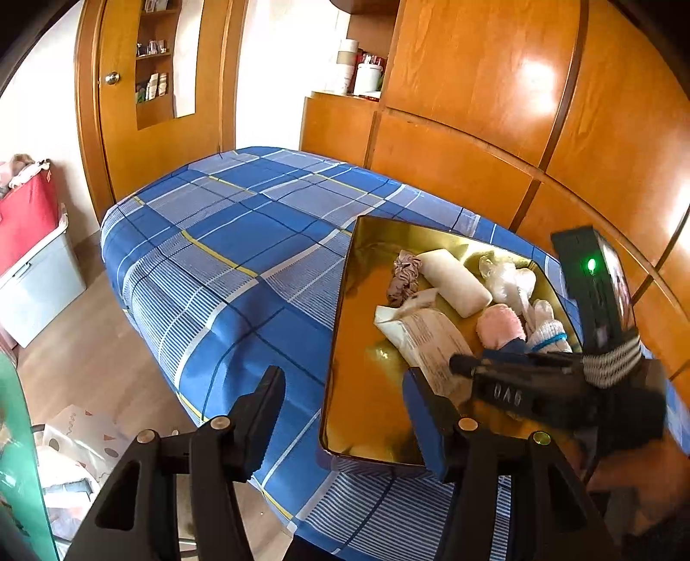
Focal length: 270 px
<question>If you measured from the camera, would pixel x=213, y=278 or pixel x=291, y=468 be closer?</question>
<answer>pixel x=291, y=468</answer>
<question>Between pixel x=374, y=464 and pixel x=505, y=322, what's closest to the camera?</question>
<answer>pixel x=374, y=464</answer>
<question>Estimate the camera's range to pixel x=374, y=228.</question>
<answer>approximately 325 millimeters</answer>
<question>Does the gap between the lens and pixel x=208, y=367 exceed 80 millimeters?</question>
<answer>yep</answer>
